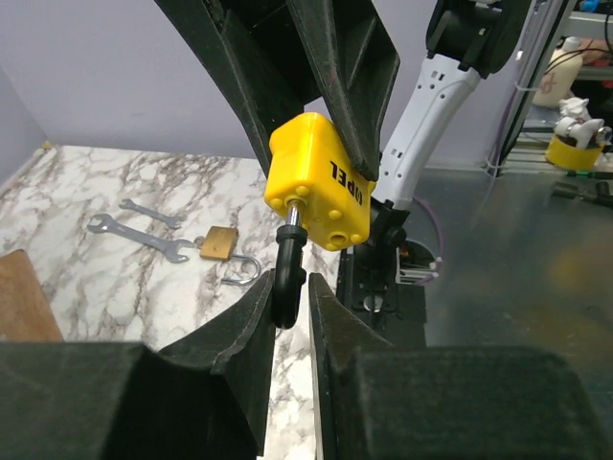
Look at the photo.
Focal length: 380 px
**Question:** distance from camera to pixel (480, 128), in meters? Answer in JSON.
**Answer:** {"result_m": 0.747}

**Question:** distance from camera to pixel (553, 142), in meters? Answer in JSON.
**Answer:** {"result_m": 0.799}

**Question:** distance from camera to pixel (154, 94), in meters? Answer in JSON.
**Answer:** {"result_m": 0.787}

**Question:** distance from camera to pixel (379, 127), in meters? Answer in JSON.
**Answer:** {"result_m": 0.163}

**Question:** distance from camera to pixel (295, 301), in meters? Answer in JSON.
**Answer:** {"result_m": 0.126}

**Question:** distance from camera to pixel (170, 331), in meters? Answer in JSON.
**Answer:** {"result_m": 0.558}

